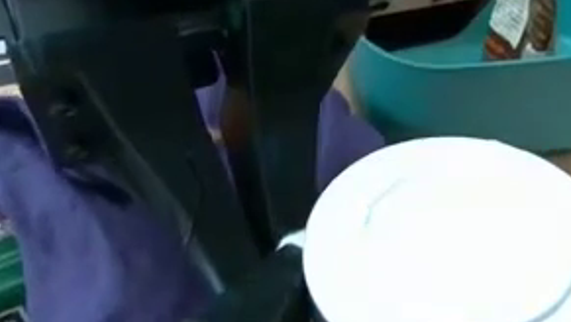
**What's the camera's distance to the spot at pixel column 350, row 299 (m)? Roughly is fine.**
Roughly 0.08 m.

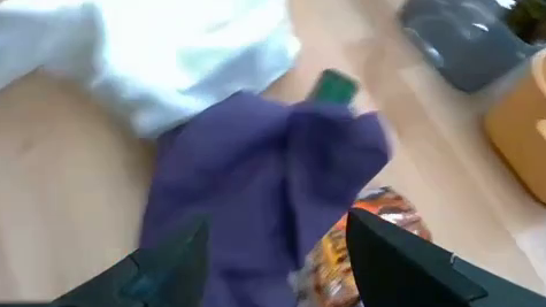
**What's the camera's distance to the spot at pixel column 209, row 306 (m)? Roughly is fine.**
Roughly 0.21 m.

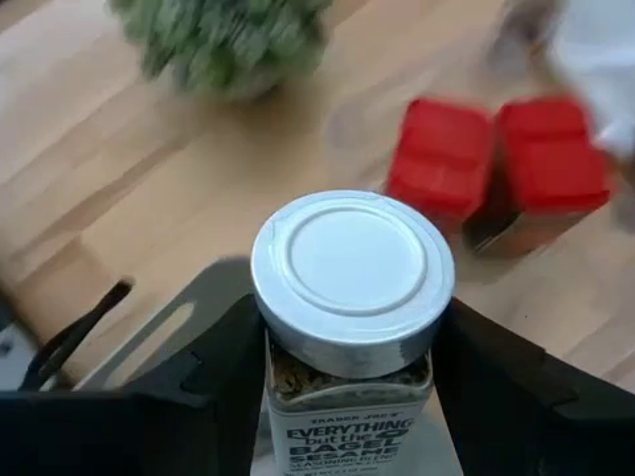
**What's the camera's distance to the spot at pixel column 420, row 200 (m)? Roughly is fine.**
Roughly 0.22 m.

